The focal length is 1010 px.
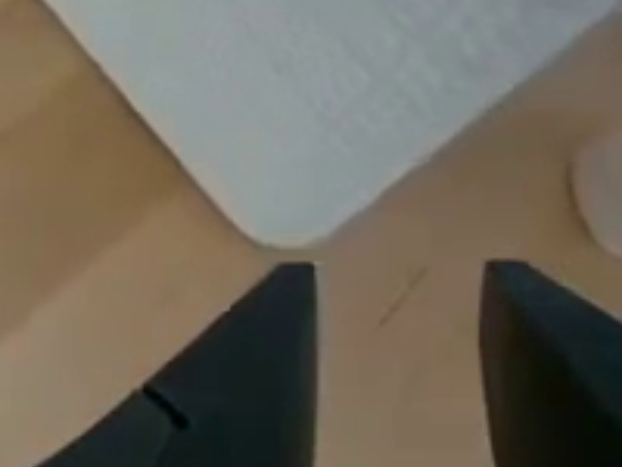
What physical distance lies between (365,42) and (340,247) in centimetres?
12.2

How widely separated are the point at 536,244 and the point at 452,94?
152 mm

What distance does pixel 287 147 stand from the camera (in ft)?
0.855

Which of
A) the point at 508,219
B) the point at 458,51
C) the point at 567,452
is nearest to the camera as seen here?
the point at 567,452

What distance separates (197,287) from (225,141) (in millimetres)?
47

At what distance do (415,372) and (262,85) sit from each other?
4.39 inches

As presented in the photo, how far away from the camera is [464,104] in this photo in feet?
0.684

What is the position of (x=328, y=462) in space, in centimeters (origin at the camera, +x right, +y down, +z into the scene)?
(0.5, 6.5, 29.5)

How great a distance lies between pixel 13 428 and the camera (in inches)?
10.64

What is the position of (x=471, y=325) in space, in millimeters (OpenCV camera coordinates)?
(51, 29, 327)

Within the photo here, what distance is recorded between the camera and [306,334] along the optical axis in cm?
8.9

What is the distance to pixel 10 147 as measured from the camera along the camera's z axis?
0.298 meters

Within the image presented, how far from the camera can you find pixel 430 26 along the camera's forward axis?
19.3 cm

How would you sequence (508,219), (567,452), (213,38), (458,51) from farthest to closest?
(508,219)
(213,38)
(458,51)
(567,452)

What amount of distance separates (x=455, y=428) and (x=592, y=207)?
9.6 centimetres

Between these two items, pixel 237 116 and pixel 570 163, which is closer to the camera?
pixel 237 116

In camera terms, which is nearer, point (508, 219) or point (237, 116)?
point (237, 116)

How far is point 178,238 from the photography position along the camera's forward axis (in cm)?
30.5

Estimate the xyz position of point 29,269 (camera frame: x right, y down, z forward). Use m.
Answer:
(-0.080, 0.010, 0.287)

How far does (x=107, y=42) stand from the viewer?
29.6 centimetres

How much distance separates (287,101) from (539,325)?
0.545ft

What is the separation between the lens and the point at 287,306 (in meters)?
0.092
